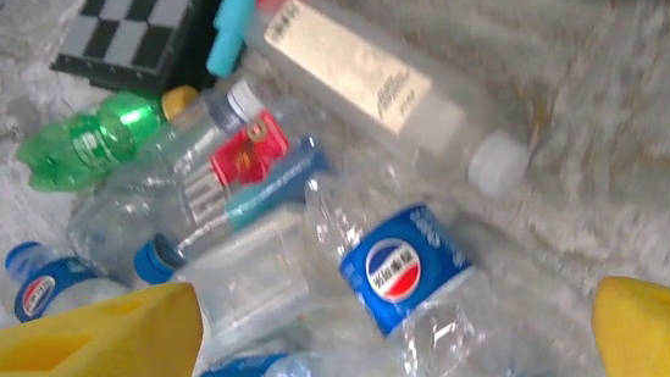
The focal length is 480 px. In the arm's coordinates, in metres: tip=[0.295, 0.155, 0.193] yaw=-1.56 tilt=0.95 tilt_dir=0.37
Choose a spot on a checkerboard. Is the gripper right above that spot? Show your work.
Checkerboard: at (142, 34)
Going straight down, the gripper lands at: (553, 320)
Gap right in the image ≈ -0.293 m
Gap up in the image ≈ 0.231 m
Image right, in the arm's axes = (cos(yaw), sin(yaw)) = (cos(-1.56), sin(-1.56)) = (0.011, -1.000)
Image up, in the arm's axes = (-sin(yaw), cos(yaw)) = (1.000, 0.011)
Move = gap right × image right + gap up × image up = -0.293 × (0.011, -1.000) + 0.231 × (1.000, 0.011) = (0.228, 0.296) m
New position = tip + move = (0.295, 0.155) + (0.228, 0.296) = (0.523, 0.451) m
Distance to move = √(0.228² + 0.296²) = 0.374 m
Lined up (within 0.02 m)? 0.374 ≥ 0.02, so no
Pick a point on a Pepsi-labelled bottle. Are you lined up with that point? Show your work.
Pepsi-labelled bottle: at (432, 303)
Going straight down, the gripper lands at: (553, 320)
Gap right in the image ≈ -0.042 m
Gap up in the image ≈ 0.007 m
Image right, in the arm's axes = (cos(yaw), sin(yaw)) = (cos(-1.56), sin(-1.56)) = (0.011, -1.000)
Image up, in the arm's axes = (-sin(yaw), cos(yaw)) = (1.000, 0.011)
Move = gap right × image right + gap up × image up = -0.042 × (0.011, -1.000) + 0.007 × (1.000, 0.011) = (0.007, 0.042) m
New position = tip + move = (0.295, 0.155) + (0.007, 0.042) = (0.302, 0.197) m
Distance to move = √(0.007² + 0.042²) = 0.043 m
Lined up (within 0.02 m)? 0.043 ≥ 0.02, so no
